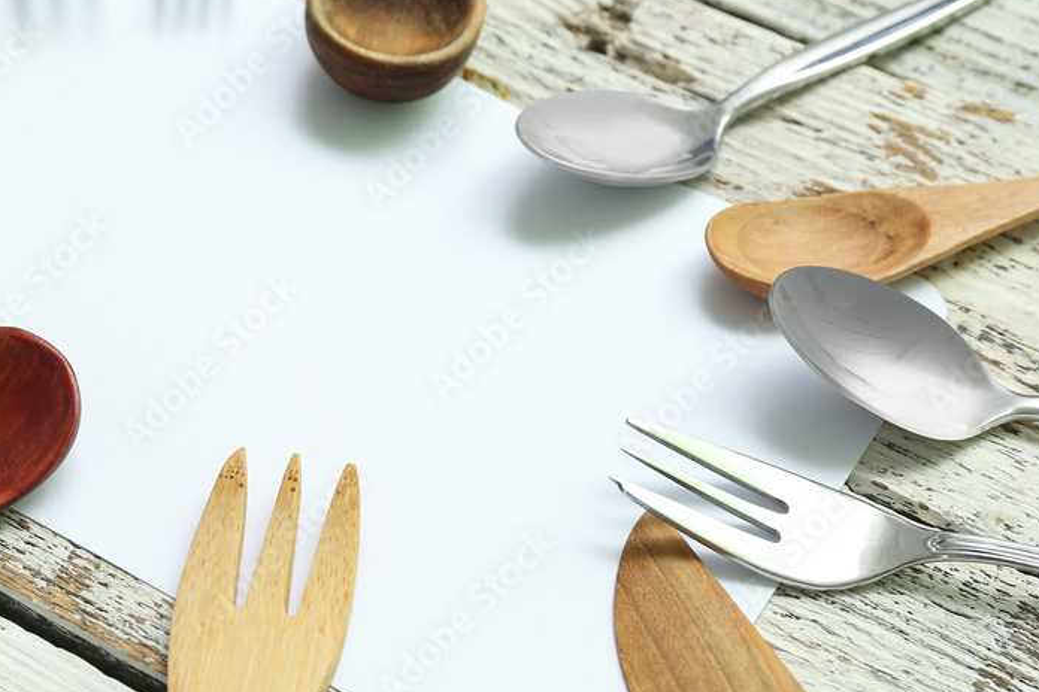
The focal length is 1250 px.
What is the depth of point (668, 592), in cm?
27.6
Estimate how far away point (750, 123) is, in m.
0.336
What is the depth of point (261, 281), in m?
0.310
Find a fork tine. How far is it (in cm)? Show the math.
Position in the image: (727, 463)
Endpoints: (626, 421), (812, 489)
Apparent size = √((812 − 626)² + (489 − 421)²) = 198 px
Actual size ≈ 4.5 cm
Distance from the camera = focal length × actual size ÷ apparent size = 1250 × 4.5 ÷ 198 = 28.4 cm
